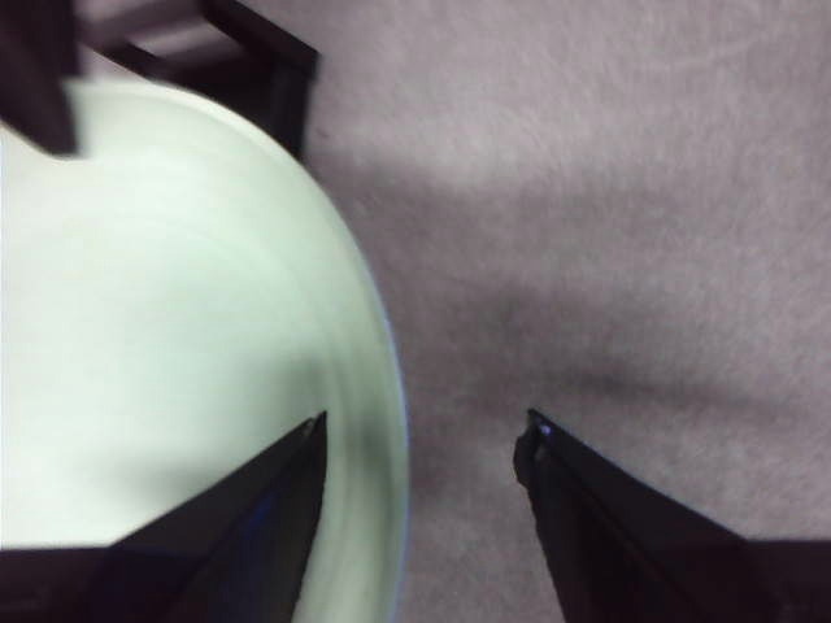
**Question:** which direction should the robot hand go, and how much, to face the rack handle near column 265, row 72 straight on
**Answer:** 3.5 inches to the left, 3.2 inches up

